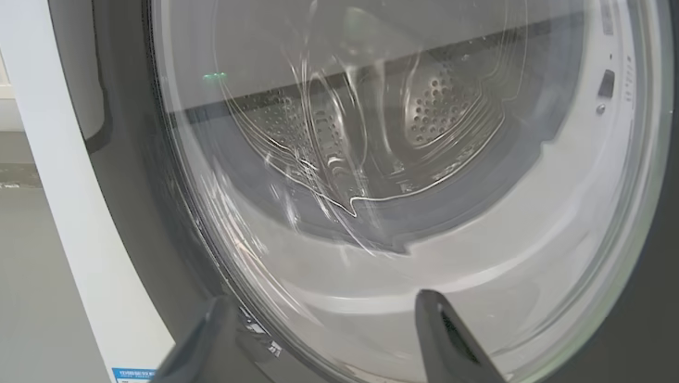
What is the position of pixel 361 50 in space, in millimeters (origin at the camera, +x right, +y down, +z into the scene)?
(19, -120, 404)

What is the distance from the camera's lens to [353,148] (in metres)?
0.440

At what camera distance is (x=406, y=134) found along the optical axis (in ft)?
1.429

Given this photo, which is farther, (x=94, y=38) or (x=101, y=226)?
(x=101, y=226)

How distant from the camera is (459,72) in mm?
410

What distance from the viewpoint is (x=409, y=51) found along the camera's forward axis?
1.324ft

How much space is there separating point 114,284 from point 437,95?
361 millimetres

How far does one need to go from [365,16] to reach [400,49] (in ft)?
0.134

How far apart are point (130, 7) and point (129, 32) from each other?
0.017 m

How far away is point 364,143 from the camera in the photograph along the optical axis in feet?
1.439

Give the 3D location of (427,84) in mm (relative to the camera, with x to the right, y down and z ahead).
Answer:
(78, -94, 416)

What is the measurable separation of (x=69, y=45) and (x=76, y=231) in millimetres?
177

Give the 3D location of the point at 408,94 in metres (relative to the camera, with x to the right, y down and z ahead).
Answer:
(0.062, -0.087, 0.421)

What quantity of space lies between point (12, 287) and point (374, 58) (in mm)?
805

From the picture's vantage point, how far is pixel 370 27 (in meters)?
0.395

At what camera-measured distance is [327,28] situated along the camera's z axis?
1.291 feet

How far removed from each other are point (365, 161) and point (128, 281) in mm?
262

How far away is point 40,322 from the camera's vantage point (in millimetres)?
741

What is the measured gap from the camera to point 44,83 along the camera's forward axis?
14.32 inches
